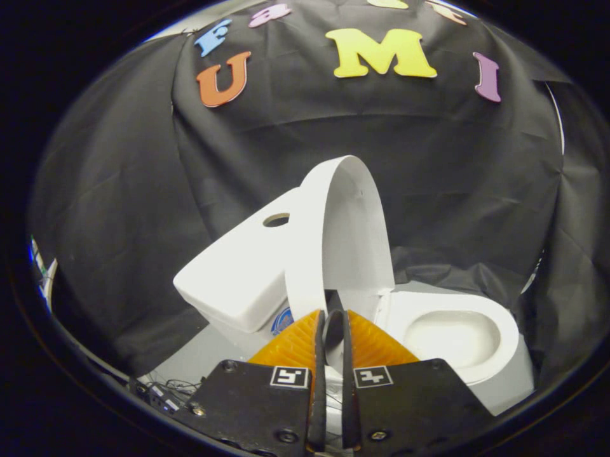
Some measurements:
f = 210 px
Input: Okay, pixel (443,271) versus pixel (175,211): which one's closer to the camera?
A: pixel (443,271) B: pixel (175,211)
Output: A
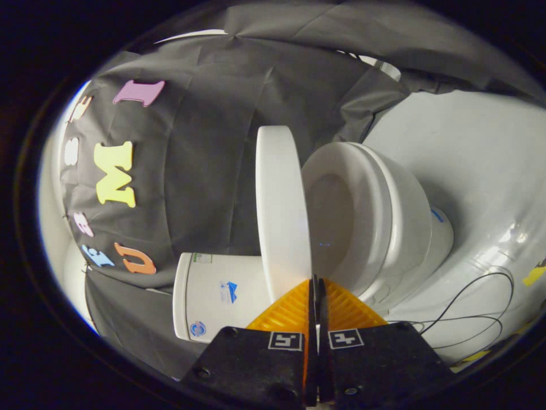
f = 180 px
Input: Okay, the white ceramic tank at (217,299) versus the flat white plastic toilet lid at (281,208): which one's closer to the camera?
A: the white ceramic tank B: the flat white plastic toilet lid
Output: B
